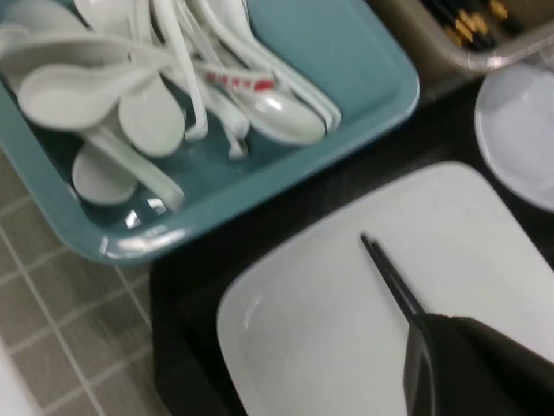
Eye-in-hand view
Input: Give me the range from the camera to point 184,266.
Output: The distance from the camera to point 184,266 is 31.5 cm.
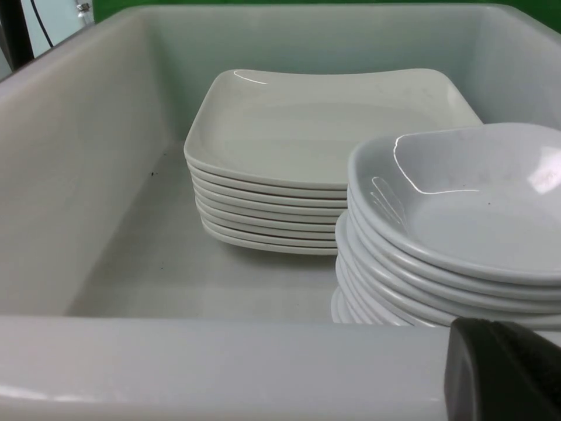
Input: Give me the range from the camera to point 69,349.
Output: The distance from the camera to point 69,349 is 13.6 cm.
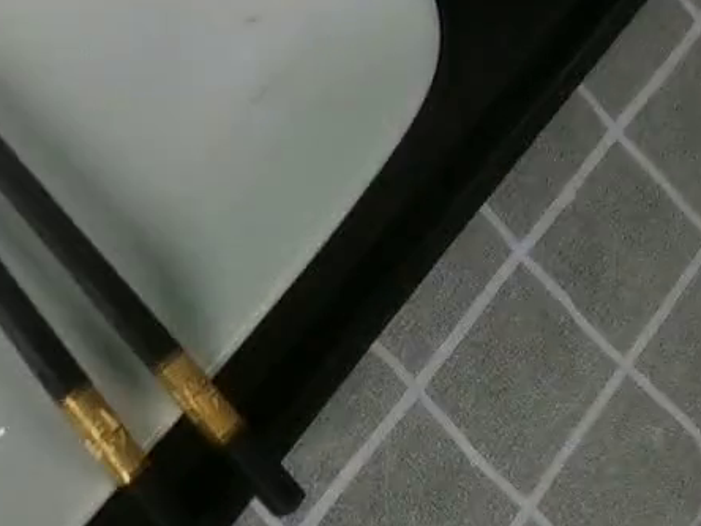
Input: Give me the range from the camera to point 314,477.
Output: The distance from the camera to point 314,477 is 31.4 cm.
